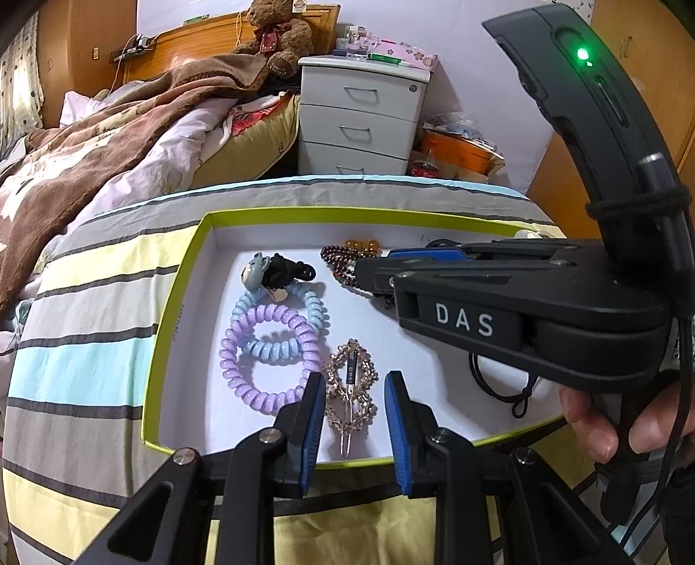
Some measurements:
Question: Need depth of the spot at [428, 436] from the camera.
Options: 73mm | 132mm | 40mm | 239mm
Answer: 73mm

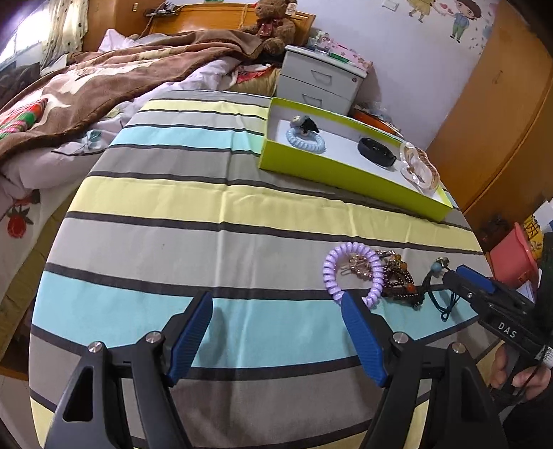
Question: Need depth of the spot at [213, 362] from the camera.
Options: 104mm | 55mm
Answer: 104mm

